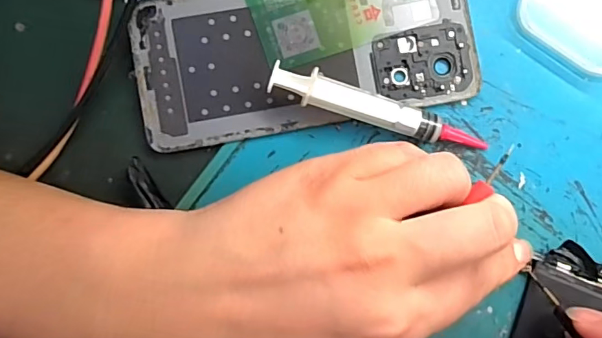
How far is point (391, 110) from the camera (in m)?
0.21
